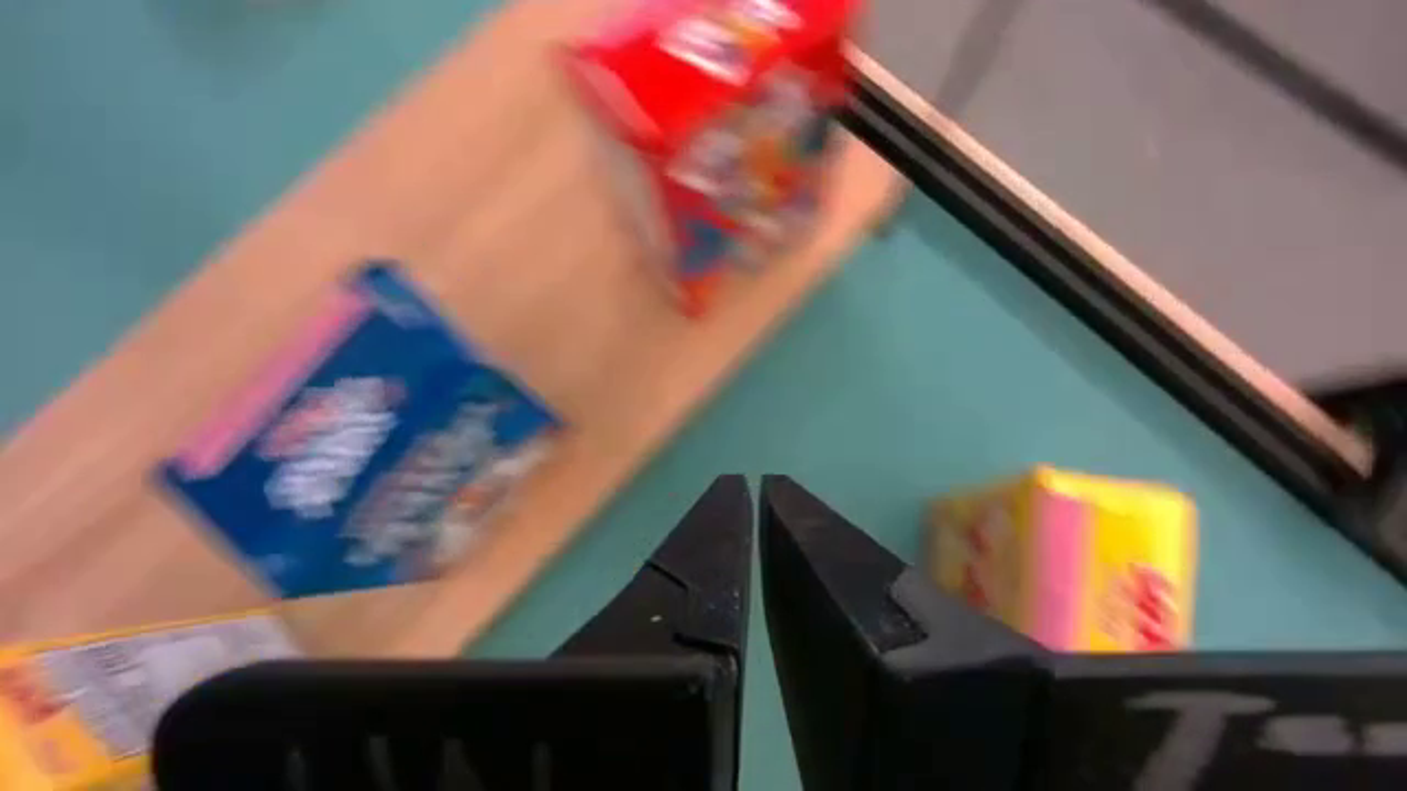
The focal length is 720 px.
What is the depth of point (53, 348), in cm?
34.3
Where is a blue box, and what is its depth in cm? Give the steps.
Pixel: (348, 471)
Opposite edges: (254, 565), (472, 348)
Size in pixels = √((472 - 254)² + (565 - 348)²) = 308 px
True size ≈ 6.9 cm
Distance from the camera = focal length · true size / size in pixels = 720 · 6.9 / 308 = 16.1 cm
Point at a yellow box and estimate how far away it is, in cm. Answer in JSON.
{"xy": [1062, 548], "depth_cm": 20.5}
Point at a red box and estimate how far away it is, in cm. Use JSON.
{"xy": [711, 75], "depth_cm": 18.1}
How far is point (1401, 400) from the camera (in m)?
0.30
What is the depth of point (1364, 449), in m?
0.31
